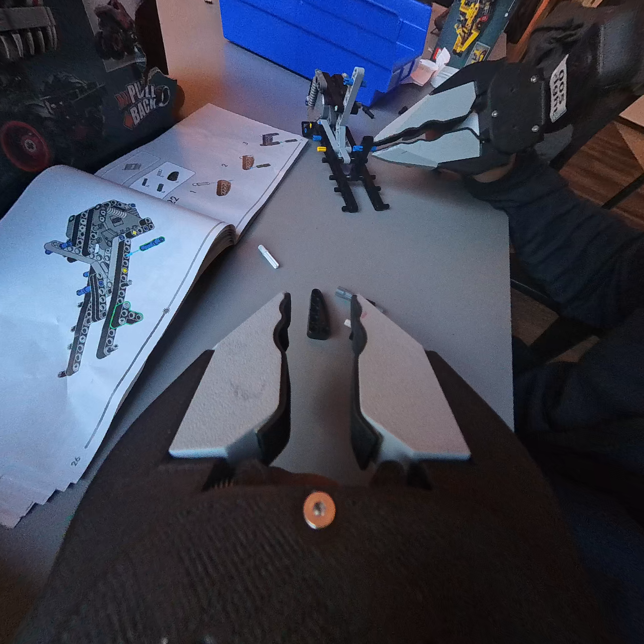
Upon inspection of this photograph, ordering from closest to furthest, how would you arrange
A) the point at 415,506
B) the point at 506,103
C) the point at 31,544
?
the point at 415,506
the point at 31,544
the point at 506,103

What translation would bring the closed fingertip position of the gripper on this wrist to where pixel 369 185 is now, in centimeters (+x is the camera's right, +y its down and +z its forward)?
(5.2, -13.2, 13.9)

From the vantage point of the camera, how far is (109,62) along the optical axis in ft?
0.655

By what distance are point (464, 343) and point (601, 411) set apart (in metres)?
0.140

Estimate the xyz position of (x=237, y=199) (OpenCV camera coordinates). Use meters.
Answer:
(-0.076, -0.111, 0.243)

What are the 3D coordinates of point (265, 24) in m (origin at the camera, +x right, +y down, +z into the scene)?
(-0.083, -0.436, 0.396)

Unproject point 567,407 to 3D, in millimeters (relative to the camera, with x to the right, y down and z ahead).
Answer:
(232, 81, 256)

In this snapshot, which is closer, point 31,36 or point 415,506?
point 415,506

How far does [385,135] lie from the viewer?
0.844 ft

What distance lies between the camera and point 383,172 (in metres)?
0.331

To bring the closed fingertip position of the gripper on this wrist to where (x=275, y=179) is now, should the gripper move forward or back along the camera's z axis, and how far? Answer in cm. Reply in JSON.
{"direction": "forward", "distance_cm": 12.0}

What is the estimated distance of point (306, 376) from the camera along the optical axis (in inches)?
6.93

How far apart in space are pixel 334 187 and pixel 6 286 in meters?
0.269

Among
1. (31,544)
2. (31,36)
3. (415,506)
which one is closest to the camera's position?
(415,506)

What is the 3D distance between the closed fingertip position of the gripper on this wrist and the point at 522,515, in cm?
11.9

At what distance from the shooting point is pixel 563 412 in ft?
0.842

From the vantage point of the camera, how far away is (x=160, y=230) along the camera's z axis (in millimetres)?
176

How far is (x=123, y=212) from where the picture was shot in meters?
0.178

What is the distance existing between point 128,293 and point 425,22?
25.46 inches

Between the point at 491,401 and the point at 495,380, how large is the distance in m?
0.020

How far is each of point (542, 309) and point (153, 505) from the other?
5.783 feet

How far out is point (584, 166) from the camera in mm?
2507

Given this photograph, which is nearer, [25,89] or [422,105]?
[25,89]

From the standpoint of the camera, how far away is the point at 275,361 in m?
0.089

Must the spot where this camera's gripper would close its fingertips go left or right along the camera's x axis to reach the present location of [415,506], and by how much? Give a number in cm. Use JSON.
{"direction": "right", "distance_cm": 1.8}

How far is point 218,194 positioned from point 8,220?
5.32 inches

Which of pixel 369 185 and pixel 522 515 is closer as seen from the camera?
pixel 522 515
